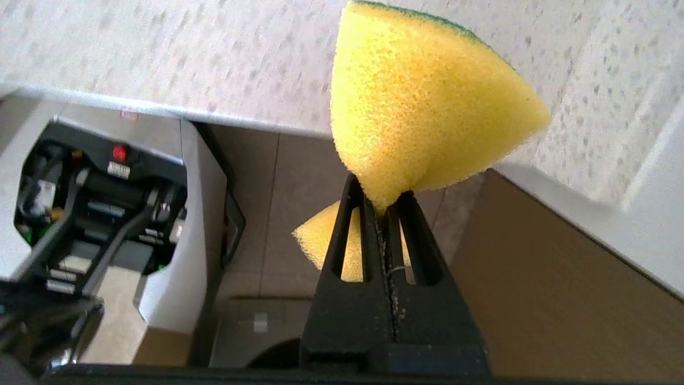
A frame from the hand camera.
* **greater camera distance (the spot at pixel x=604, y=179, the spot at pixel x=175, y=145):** the spot at pixel x=175, y=145
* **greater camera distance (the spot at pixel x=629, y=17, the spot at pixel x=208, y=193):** the spot at pixel x=208, y=193
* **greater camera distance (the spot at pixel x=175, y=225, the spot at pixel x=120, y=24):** the spot at pixel x=175, y=225
